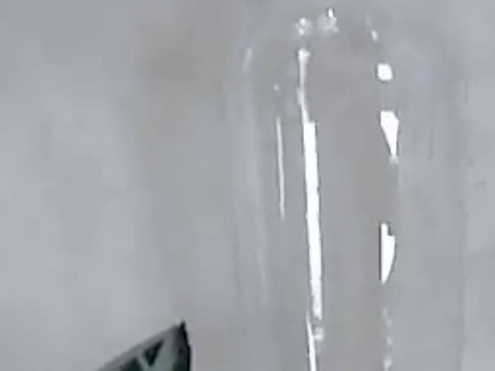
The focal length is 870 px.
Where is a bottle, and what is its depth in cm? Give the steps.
Pixel: (345, 82)
Edges: (236, 203), (462, 197)
Size in the image = √((462 - 236)² + (203 - 197)²) = 226 px
Real size ≈ 4.6 cm
Depth = focal length × real size / size in the image = 870 × 4.6 / 226 = 17.7 cm
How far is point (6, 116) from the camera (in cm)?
17.3
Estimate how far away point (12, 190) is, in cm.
17.9
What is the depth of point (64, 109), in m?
0.172
